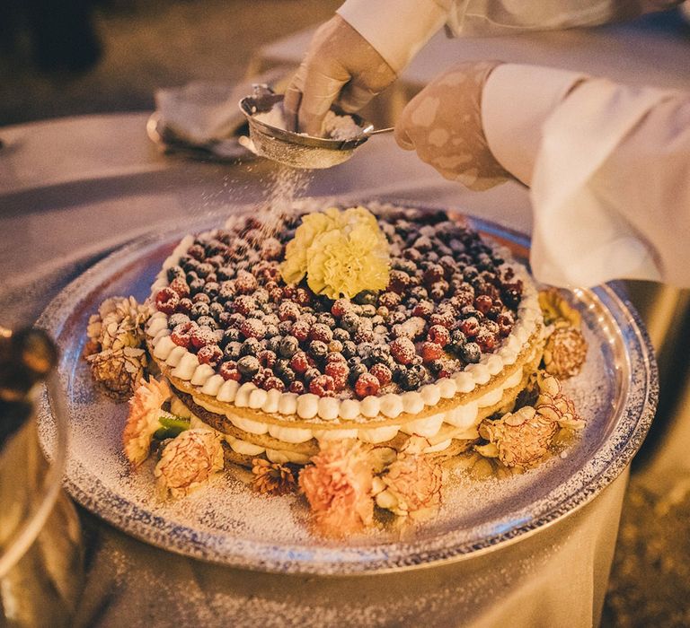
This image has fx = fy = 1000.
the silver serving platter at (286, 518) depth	74.2 centimeters
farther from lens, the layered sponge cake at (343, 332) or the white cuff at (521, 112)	the layered sponge cake
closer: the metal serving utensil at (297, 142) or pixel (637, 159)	pixel (637, 159)
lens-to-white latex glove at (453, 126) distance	75.9 centimeters
